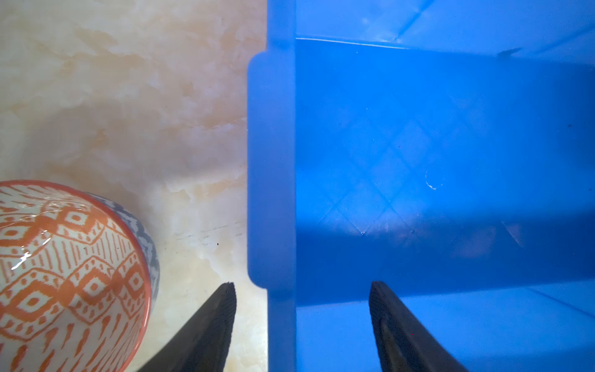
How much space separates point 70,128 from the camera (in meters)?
0.157

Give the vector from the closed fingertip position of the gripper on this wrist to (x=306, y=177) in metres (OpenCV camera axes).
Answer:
(0.007, -0.052, 0.086)

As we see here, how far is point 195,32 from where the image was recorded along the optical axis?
170 millimetres

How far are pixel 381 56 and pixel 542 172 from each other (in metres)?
0.201

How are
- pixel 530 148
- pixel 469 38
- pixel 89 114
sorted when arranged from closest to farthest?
pixel 89 114 < pixel 469 38 < pixel 530 148

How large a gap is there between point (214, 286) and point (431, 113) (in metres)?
0.241

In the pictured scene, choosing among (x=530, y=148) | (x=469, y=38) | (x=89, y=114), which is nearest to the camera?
(x=89, y=114)

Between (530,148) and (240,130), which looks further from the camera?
(530,148)

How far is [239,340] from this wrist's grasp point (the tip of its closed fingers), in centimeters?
12.4

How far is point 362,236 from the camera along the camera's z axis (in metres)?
0.188

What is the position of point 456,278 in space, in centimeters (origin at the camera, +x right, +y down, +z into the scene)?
(15.2, 9.1, 20.1)

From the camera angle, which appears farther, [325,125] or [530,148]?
[530,148]

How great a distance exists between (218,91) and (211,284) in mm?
150

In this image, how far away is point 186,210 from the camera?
0.169 meters

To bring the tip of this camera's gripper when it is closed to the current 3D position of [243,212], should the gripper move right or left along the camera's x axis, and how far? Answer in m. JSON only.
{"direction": "left", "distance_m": 0.047}

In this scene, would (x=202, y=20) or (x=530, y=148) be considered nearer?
(x=202, y=20)

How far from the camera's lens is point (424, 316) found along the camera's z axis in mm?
188

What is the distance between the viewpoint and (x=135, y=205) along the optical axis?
16.4 cm

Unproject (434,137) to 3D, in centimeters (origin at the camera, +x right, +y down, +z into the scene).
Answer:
(12.7, -3.6, 19.6)

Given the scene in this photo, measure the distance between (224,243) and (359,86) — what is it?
17.3cm

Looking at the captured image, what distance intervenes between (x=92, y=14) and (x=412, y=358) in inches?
10.76

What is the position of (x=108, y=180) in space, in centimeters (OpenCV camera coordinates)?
(-14.8, 0.2, 16.1)

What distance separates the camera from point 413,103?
192 millimetres

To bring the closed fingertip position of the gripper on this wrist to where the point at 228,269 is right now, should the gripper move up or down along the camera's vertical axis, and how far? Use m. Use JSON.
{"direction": "down", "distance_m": 0.021}

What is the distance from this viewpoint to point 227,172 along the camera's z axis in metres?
0.174

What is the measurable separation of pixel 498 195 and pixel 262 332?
255 mm

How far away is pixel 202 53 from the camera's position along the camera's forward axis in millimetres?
171
